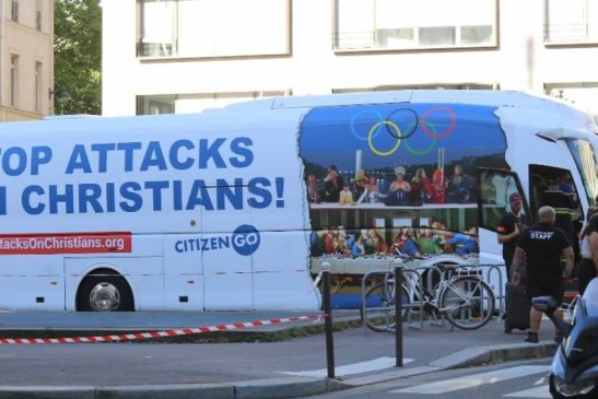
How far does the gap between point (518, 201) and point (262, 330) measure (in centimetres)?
550

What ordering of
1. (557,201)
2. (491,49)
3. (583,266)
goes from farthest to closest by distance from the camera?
1. (491,49)
2. (557,201)
3. (583,266)

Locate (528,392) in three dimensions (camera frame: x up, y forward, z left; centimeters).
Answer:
(-162, 1116, -192)

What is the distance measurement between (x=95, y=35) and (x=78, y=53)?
156cm

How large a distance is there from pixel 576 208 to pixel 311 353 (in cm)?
749

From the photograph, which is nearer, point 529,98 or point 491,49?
point 529,98

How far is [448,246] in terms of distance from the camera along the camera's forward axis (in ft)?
67.5

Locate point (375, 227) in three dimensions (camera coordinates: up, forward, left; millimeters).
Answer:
(-445, 21029, -1199)

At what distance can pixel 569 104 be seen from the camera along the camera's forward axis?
22099mm

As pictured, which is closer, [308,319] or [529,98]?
[308,319]

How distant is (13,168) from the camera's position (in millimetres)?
23183

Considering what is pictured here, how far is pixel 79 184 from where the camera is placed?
74.5 feet

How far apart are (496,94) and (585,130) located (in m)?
1.52

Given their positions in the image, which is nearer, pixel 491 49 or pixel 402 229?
pixel 402 229

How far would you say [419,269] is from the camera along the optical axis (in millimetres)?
18858

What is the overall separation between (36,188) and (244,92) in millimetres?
16672

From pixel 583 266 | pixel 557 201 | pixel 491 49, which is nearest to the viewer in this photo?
pixel 583 266

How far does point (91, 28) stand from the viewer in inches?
2614

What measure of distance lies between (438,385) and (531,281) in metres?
3.74

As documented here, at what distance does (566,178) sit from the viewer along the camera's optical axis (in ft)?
68.2

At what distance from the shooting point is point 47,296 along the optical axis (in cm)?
2272

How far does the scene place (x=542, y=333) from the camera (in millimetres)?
16825

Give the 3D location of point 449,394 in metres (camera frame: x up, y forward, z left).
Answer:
(-1.63, 11.22, -1.27)
